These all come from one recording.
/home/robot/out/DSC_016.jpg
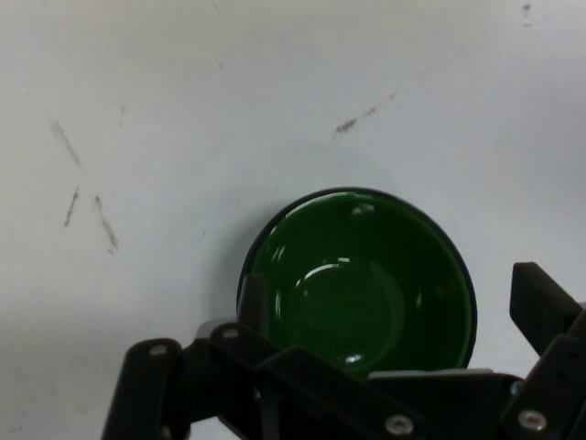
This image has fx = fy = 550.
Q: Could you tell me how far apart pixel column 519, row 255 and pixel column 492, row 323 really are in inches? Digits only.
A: 2.0
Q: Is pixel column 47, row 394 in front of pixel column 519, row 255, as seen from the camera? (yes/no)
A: Yes
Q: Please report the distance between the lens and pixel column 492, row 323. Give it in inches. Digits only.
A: 13.4
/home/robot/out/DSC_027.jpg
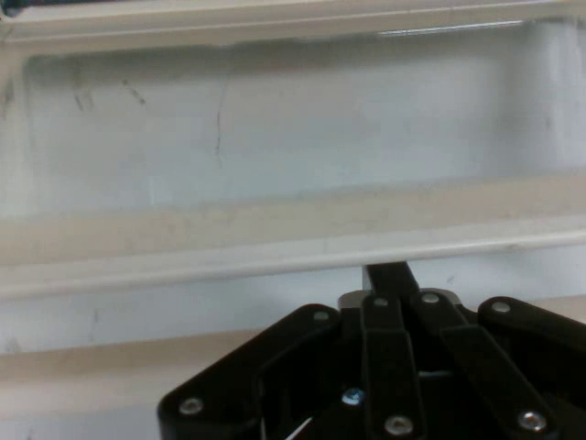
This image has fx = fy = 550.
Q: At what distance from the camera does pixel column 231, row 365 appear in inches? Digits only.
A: 4.8
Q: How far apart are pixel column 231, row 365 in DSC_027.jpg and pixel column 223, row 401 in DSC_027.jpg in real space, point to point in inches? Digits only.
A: 0.5
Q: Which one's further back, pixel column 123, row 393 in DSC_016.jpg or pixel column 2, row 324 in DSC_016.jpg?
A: pixel column 2, row 324 in DSC_016.jpg
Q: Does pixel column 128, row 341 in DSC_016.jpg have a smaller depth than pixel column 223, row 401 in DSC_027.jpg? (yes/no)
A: No
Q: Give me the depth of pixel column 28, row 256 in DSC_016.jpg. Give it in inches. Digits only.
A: 12.3
